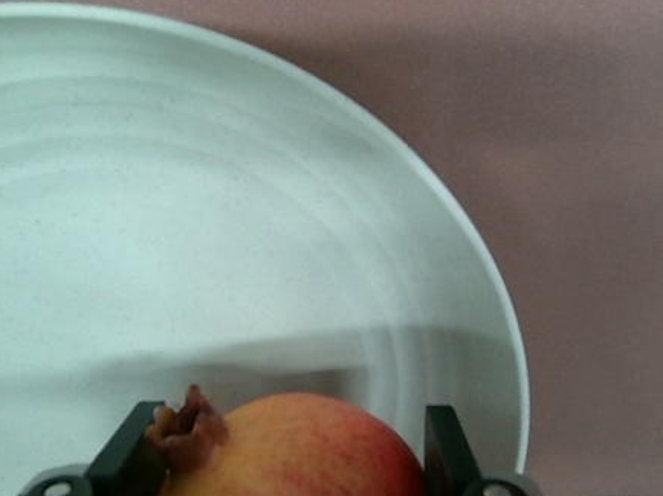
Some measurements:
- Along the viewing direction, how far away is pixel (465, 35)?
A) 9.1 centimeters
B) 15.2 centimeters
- B
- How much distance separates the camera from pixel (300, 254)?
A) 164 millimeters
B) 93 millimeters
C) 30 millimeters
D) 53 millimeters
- A
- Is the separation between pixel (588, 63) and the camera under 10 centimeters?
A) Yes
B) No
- B
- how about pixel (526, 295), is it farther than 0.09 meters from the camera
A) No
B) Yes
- B
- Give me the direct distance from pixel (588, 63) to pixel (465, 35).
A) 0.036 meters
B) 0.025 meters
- A
